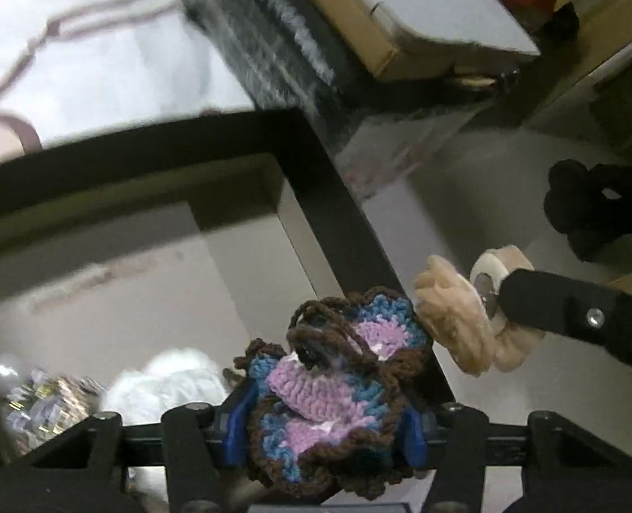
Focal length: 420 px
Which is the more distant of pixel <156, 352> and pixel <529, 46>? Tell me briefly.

Pixel <529, 46> is deeper.

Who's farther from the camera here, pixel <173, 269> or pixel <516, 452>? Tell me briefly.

Looks like pixel <173, 269>.

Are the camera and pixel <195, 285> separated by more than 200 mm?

Yep

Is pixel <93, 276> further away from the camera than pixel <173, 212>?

Nope

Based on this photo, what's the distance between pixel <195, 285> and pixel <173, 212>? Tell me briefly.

They're about 55 mm apart.

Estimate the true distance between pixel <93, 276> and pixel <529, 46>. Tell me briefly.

Close to 399 mm.

